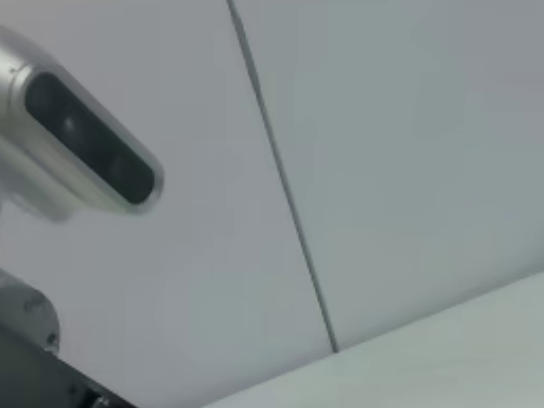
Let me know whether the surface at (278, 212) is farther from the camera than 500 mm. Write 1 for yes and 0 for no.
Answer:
1
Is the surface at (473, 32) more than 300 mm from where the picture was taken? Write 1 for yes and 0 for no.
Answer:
1
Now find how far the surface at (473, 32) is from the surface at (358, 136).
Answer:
106 mm.
